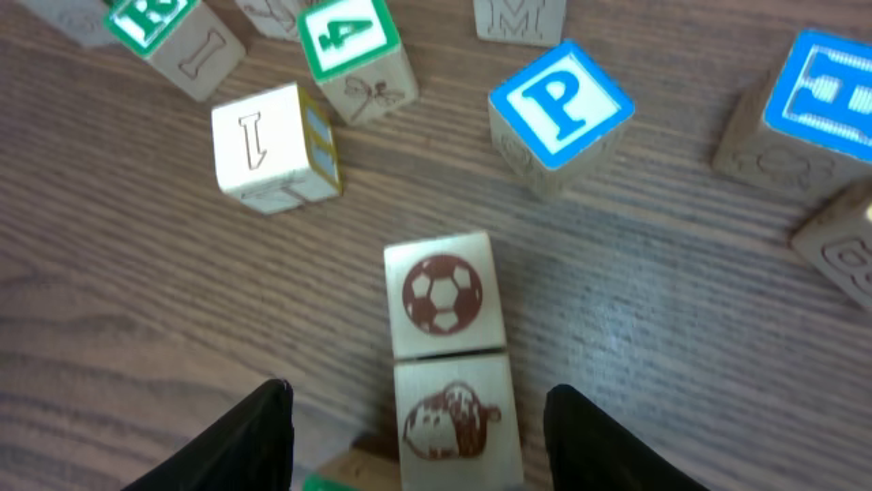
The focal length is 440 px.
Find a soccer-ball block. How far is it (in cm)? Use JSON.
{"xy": [443, 293], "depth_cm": 11.7}
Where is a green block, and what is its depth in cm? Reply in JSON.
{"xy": [349, 34], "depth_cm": 14.0}
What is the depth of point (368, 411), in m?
0.142
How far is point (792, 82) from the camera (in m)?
0.113
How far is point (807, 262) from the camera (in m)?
0.130
